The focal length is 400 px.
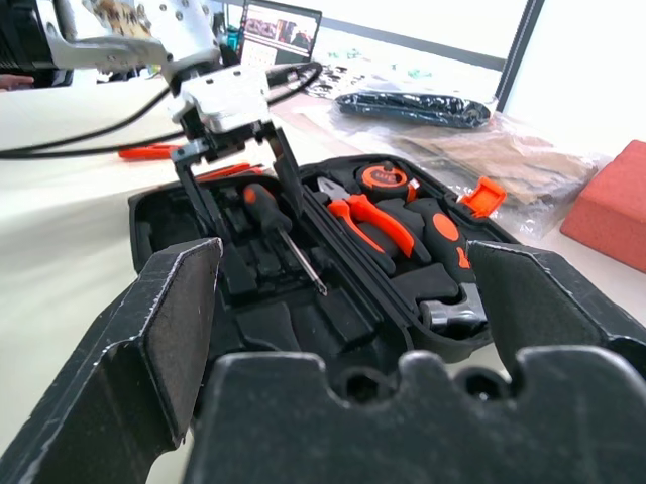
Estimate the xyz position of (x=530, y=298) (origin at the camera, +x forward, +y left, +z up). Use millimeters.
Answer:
(74, -39, -11)

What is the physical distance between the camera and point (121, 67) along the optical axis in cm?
29.2

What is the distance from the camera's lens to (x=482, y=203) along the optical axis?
0.377 m

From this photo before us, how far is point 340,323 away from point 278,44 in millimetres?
972

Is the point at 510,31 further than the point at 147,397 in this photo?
Yes

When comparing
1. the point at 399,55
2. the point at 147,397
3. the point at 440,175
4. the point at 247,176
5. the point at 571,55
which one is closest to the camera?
the point at 147,397

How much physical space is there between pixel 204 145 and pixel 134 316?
24.8 cm

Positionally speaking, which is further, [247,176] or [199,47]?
[247,176]

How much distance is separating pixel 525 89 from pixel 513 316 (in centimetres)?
95.4

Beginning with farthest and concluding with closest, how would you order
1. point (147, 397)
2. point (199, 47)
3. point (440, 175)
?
1. point (440, 175)
2. point (199, 47)
3. point (147, 397)

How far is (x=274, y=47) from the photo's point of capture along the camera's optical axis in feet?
3.479

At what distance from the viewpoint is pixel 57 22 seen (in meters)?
0.261

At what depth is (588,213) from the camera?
395mm

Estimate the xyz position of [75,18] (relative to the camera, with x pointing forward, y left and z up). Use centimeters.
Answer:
(26.5, 16.3, 14.6)

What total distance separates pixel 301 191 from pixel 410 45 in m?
0.884

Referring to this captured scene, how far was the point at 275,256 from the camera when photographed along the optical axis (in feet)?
0.982

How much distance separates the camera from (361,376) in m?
0.051

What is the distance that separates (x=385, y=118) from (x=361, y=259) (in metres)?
0.373

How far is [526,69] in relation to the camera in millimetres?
862

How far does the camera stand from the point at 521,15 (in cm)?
85.6

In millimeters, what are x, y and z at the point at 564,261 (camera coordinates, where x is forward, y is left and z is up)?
(73, -44, -4)

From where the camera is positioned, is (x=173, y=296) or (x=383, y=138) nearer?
(x=173, y=296)

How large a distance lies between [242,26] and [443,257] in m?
1.057
